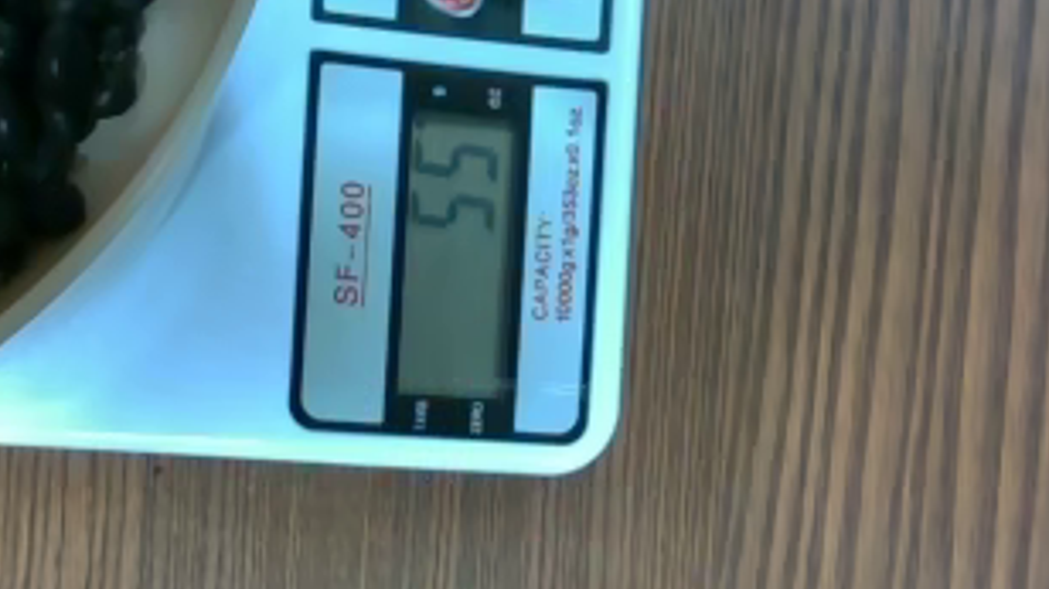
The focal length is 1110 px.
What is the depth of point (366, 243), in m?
0.200
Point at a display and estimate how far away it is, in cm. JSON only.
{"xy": [451, 355], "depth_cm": 20.3}
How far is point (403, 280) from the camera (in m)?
0.201
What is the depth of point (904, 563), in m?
0.225
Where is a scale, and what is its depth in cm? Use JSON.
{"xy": [359, 314], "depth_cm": 20.0}
